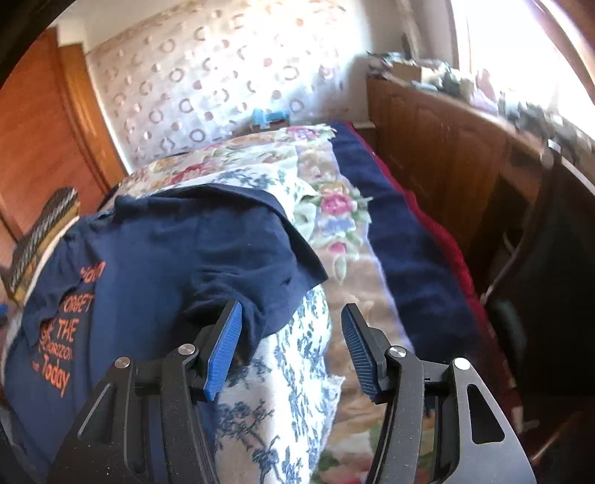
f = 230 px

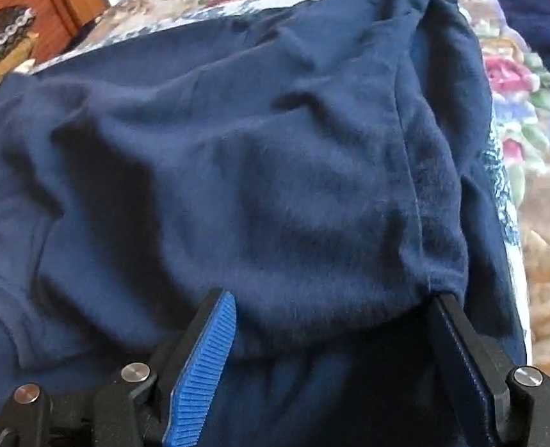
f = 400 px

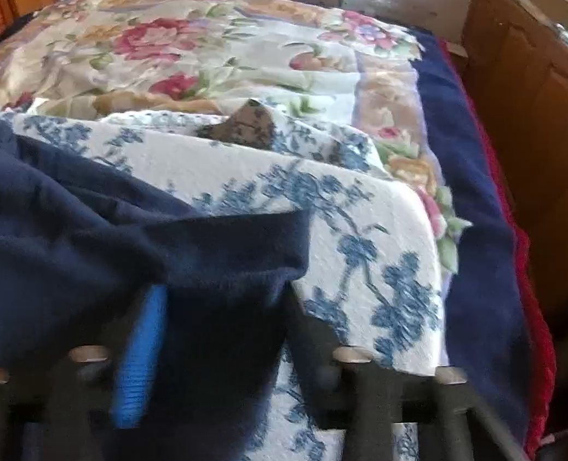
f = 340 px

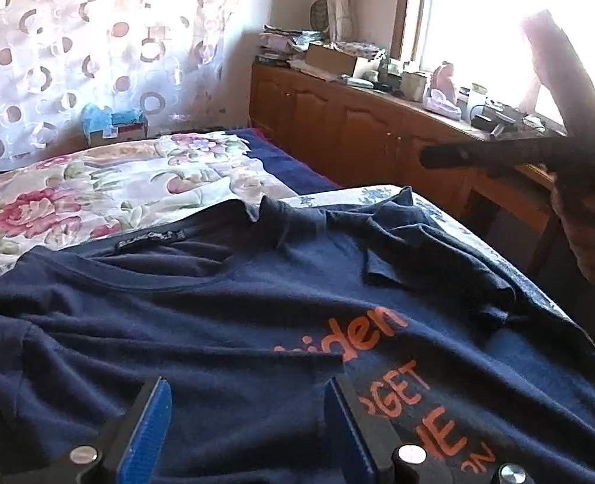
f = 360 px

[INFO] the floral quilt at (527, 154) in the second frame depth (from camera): 44.3 centimeters.
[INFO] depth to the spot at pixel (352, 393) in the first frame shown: 31.1 centimeters.
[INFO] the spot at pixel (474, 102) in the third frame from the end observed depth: 14.9 centimeters.
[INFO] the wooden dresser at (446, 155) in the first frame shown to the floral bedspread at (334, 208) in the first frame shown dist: 82.8 centimeters.
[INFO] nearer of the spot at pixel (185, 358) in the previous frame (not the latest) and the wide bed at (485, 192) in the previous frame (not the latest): The spot at pixel (185, 358) in the previous frame (not the latest).
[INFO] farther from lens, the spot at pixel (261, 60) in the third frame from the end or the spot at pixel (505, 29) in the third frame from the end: The spot at pixel (505, 29) in the third frame from the end.
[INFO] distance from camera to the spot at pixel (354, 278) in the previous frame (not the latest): 14.0 centimeters.
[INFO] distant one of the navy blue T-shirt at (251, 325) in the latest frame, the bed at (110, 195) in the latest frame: The bed.
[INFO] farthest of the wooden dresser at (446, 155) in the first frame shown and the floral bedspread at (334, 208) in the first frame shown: The wooden dresser.
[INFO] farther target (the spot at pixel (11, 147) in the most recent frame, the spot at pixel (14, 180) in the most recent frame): The spot at pixel (11, 147) in the most recent frame.
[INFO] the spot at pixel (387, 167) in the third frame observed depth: 56.6 centimeters.
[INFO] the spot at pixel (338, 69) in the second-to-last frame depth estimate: 75.6 centimeters.
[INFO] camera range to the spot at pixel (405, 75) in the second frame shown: 17.0 centimeters.
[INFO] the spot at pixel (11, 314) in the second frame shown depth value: 17.8 centimeters.
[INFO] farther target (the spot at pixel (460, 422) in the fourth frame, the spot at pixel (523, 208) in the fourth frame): The spot at pixel (523, 208) in the fourth frame.
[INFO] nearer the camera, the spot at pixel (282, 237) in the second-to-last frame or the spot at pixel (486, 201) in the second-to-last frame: The spot at pixel (282, 237) in the second-to-last frame.
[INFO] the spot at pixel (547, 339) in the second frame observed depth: 31.4 centimeters.
